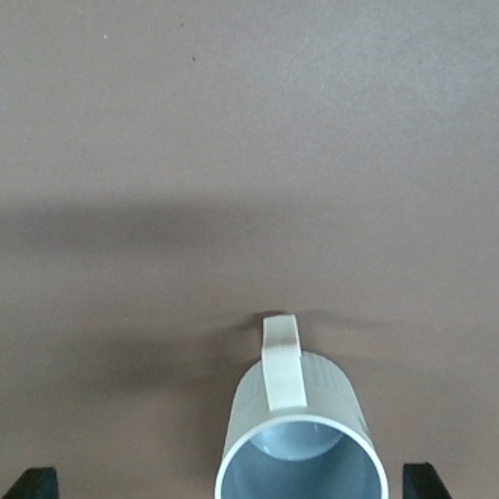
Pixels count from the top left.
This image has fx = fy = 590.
Operator: Gripper-to-mug alignment offset, please.
Robot: 3.0 cm to the right and 9.2 cm down to line up with the mug.
Operator: How far forward, along the gripper's axis, is the handle from the tips of the jaws?
Robot: 12.6 cm more.
Operator: With respect to the gripper, is the handle located on the left or on the right?
Robot: Right, no doubt.
Operator: Determine if the end effector, advanced 40 cm along its pointing direction, would still be short of the mug. Yes or no?
Robot: No
